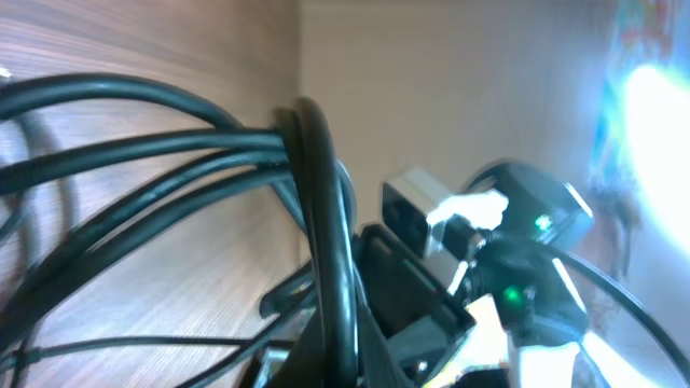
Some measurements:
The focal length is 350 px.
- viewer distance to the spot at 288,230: 884mm
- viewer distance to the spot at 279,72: 712mm
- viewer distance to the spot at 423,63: 908mm
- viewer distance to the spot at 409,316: 212mm
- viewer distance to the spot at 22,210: 200mm
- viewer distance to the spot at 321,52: 930mm
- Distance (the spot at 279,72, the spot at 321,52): 264mm
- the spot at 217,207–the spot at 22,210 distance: 260mm
